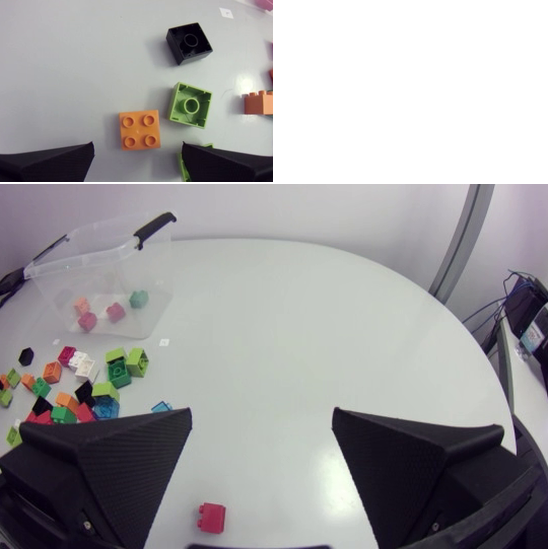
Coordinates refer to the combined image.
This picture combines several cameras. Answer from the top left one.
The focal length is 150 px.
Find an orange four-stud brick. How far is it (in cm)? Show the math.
Position in the image: (140, 129)
Edges: (119, 132), (159, 128)
Size in pixels = sqrt((159 - 119)^2 + (132 - 128)^2) = 40 px
Actual size: about 3.1 cm
Depth = focal length * actual size / size in pixels = 150 * 3.1 / 40 = 11.6 cm
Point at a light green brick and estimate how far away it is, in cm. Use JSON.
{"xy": [189, 105], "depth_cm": 12.2}
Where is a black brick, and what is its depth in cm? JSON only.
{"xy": [189, 43], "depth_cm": 12.4}
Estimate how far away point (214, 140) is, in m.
0.134
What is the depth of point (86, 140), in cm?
13.8
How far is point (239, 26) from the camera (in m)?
0.136
